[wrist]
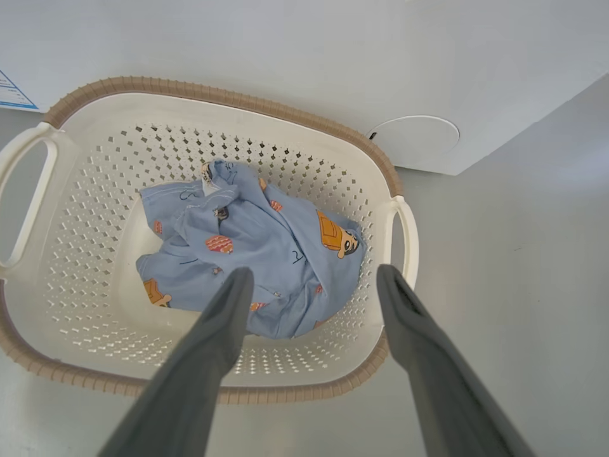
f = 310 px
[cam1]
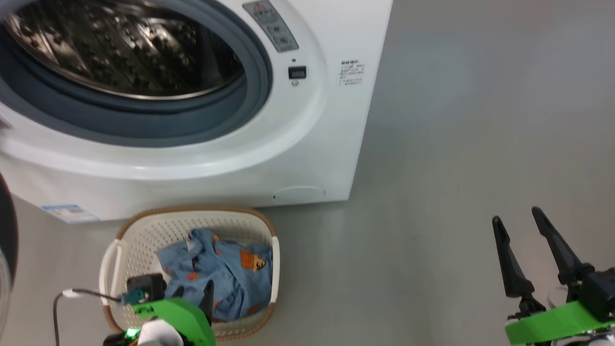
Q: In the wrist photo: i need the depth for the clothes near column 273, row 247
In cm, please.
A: 29.4 centimeters.
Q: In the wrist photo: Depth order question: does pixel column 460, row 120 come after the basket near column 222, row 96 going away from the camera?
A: Yes.
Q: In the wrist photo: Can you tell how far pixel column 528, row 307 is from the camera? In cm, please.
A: 41.7 centimeters.
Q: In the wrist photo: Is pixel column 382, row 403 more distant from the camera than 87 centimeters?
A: No.
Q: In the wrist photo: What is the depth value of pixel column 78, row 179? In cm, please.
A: 27.1 centimeters.
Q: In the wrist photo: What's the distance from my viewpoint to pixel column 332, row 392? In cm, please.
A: 22.0 centimeters.
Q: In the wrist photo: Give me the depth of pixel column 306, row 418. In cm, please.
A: 33.8 centimeters.
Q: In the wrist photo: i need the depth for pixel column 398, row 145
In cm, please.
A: 38.1 centimeters.
